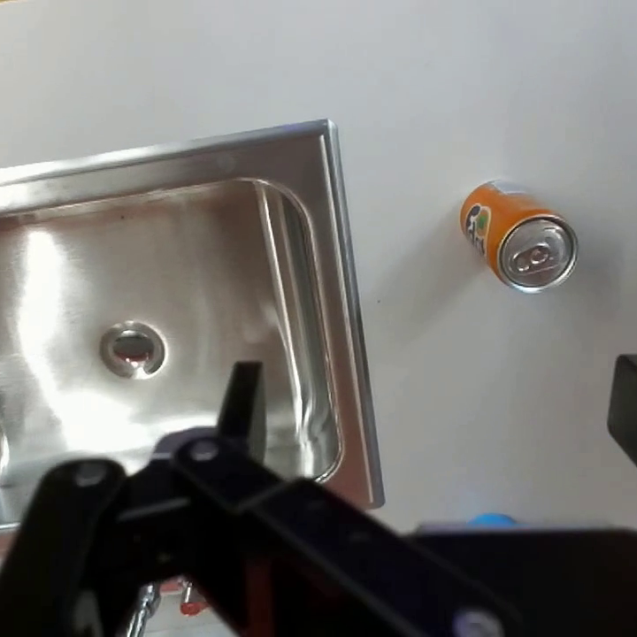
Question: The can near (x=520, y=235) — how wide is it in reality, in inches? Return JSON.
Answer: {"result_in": 2.0}

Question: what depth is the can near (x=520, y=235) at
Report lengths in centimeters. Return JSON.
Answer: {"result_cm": 42.0}

